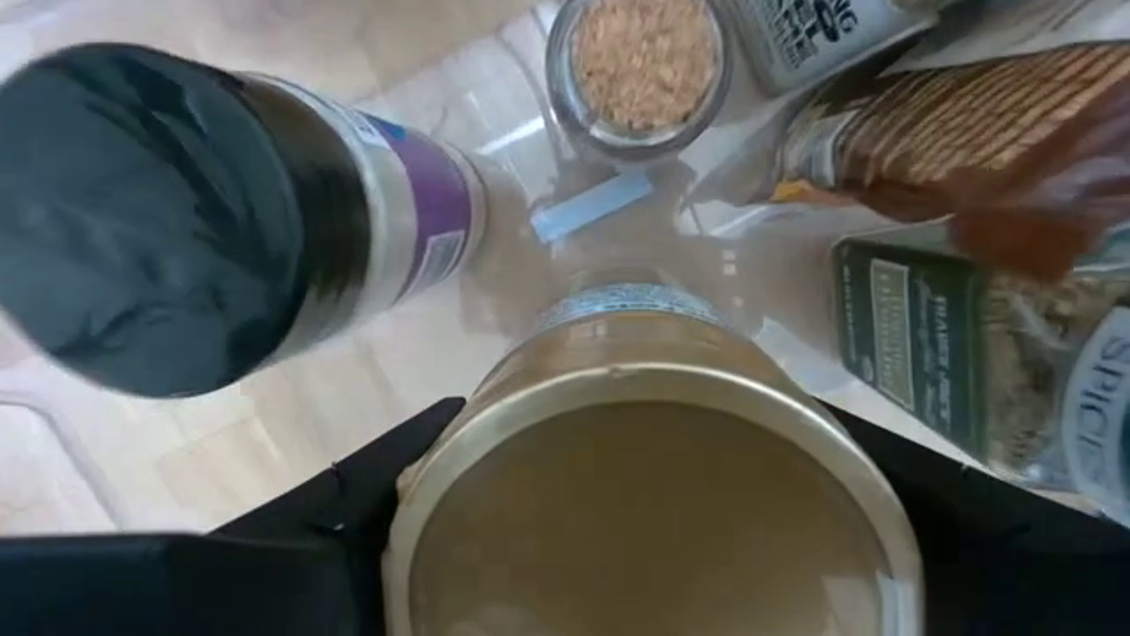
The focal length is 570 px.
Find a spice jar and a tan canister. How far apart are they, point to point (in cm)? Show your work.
Spice jar: pixel (625, 50), depth ≈ 11.3 cm
Tan canister: pixel (645, 497), depth ≈ 5.7 cm
Offset across the image ≈ 7.2 cm
Depth offset = 11.3 − 5.7 = 5.6 cm
Distance = √(offset across the image² + depth offset²) = √(7.2² + 5.6²) = 9.1 cm
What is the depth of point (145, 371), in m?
0.07
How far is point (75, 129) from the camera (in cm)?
6.8
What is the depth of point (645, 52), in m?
0.11
